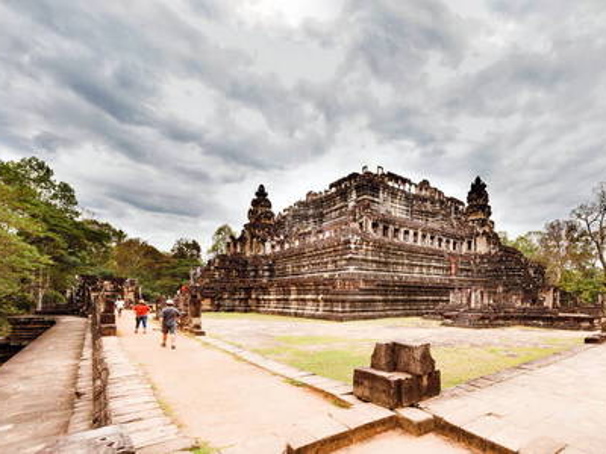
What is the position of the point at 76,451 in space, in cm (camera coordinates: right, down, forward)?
(-133, 139, 251)

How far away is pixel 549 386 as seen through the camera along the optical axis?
4880 mm

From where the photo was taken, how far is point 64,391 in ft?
26.2

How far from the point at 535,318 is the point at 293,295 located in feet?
47.1

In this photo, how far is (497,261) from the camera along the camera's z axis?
26198 millimetres

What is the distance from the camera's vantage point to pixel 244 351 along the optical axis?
9000mm

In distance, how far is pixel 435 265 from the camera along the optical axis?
25.6 m

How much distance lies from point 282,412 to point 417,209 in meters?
25.8

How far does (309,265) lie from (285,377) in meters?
19.8

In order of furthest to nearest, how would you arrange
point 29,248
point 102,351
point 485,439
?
point 29,248, point 102,351, point 485,439

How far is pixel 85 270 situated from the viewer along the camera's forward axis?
34718 millimetres

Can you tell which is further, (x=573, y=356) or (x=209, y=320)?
(x=209, y=320)

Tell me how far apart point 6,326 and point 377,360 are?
1801cm

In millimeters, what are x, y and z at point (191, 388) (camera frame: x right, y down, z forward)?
(-1626, 2529, 6010)

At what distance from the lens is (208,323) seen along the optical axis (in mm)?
18359

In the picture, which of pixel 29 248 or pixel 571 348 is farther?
pixel 29 248

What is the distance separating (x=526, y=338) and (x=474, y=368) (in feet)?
20.3

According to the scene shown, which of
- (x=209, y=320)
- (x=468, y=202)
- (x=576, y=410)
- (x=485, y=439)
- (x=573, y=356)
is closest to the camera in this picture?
(x=485, y=439)

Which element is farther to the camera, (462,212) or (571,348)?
(462,212)

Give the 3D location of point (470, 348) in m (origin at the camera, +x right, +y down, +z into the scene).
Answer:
(4.67, 3.38, 8.97)

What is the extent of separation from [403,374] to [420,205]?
84.0 ft

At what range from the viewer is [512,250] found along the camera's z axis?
2624cm

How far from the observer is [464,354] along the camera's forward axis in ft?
26.6
